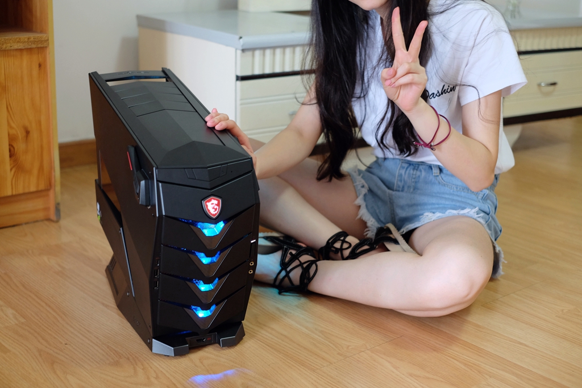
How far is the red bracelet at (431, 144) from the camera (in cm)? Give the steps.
Opposite edges: (435, 108), (416, 146)
Actual size ≈ 7.1 cm
Size in pixels = √((435 - 416)² + (146 - 108)²) = 42 px
Focal length ≈ 860 px
Depth = focal length × actual size / size in pixels = 860 × 7.1 / 42 = 145.4 cm
